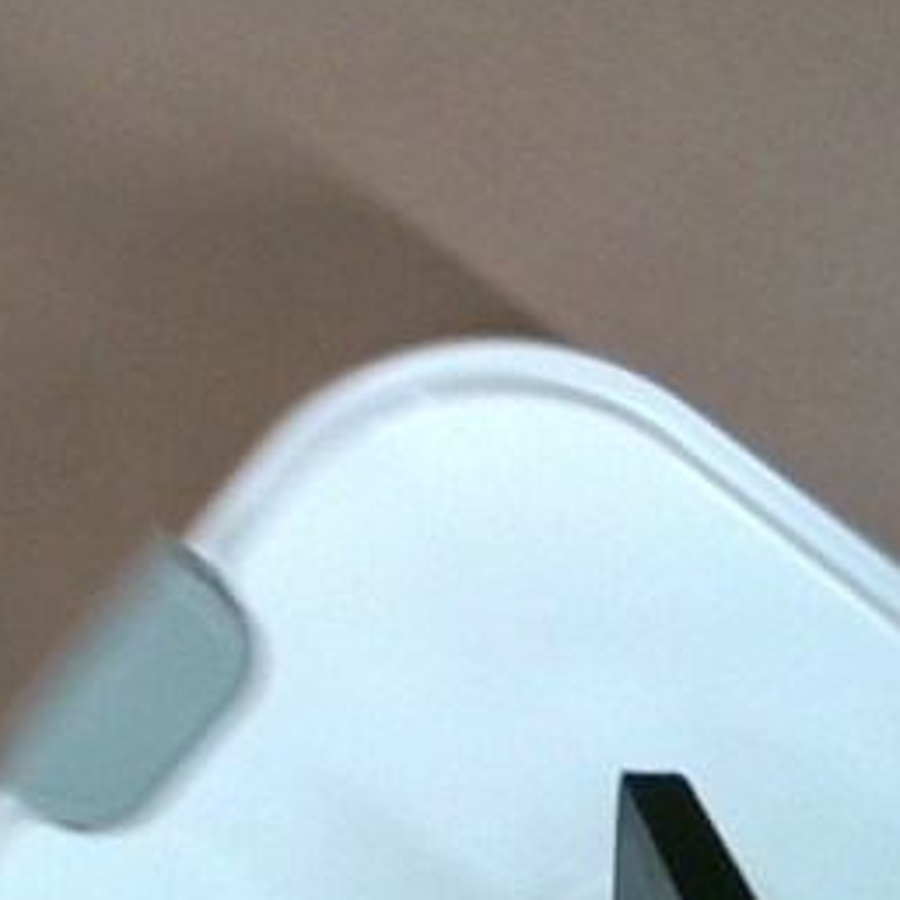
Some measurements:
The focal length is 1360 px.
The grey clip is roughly 0.035 m across.
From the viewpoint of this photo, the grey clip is 0.273 m away.
